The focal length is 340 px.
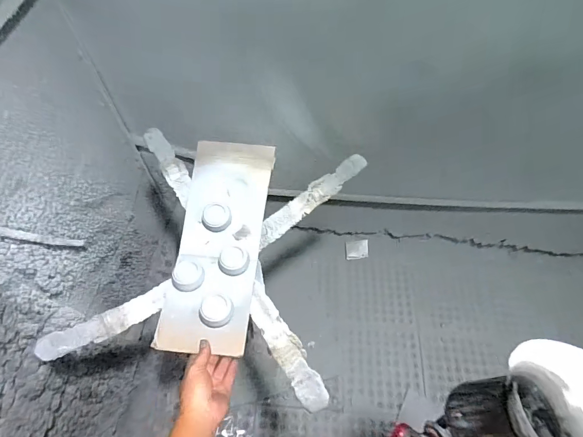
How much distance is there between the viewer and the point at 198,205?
2.572 feet

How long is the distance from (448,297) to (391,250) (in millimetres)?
305

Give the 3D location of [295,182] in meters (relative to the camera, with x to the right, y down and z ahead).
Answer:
(0.013, -0.123, 1.162)

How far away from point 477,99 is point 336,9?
458 millimetres

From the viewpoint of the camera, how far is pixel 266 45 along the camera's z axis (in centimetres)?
103.4

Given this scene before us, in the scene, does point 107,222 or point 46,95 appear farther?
point 107,222

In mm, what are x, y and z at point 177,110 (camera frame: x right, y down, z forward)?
(-369, -350, 1108)

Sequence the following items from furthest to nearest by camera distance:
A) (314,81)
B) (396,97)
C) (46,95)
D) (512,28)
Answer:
(314,81) > (396,97) > (46,95) > (512,28)

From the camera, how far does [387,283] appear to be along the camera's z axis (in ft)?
5.057

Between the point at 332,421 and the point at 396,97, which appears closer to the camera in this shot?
the point at 396,97

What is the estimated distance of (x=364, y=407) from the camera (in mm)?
1268

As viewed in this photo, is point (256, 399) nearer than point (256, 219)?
No

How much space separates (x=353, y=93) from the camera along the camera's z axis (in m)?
1.006

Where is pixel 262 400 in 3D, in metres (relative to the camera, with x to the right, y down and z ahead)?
(-0.106, 0.664, 1.251)

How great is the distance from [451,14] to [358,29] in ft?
0.809

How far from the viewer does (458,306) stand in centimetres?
144.9

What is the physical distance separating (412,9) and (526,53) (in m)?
0.308

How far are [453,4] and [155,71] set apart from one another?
2.741 ft

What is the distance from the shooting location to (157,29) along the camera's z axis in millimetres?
1005

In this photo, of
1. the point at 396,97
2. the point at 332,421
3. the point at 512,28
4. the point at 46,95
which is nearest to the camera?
the point at 512,28

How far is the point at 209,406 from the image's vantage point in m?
0.531

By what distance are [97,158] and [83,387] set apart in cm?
62.2

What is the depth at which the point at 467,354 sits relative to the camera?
136.5 centimetres
